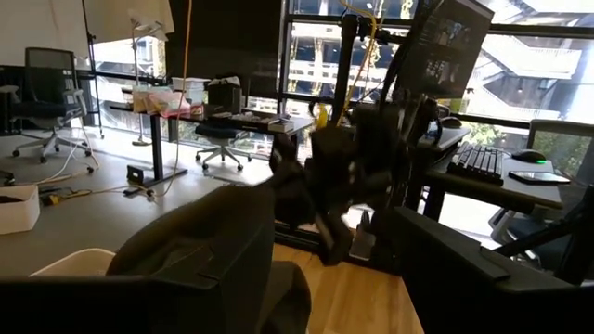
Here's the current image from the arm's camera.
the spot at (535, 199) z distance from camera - 802 mm
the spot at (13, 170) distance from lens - 2808 mm
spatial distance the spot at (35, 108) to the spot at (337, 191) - 4081 mm
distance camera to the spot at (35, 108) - 3171 mm
